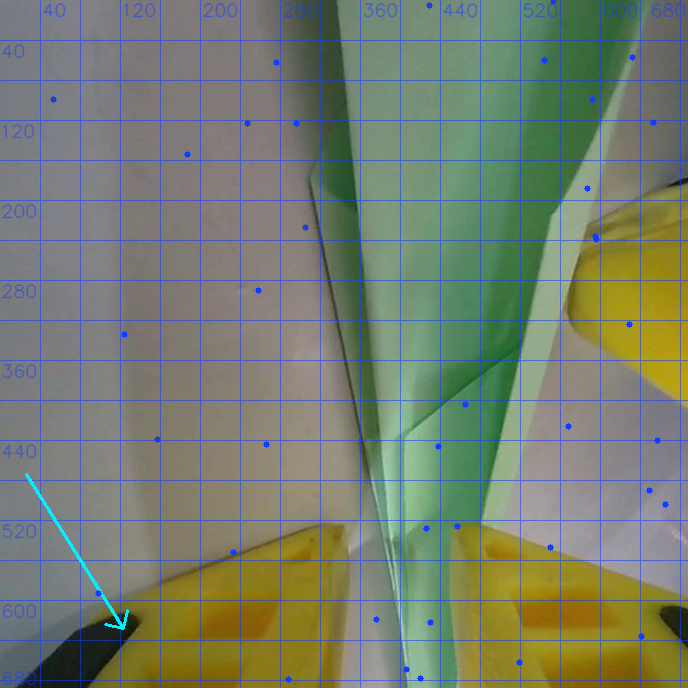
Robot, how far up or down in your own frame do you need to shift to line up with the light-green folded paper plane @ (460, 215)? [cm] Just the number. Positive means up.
+5.3

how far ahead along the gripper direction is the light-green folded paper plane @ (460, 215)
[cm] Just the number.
1.5

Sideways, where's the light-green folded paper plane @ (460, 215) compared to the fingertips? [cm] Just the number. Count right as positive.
+0.9

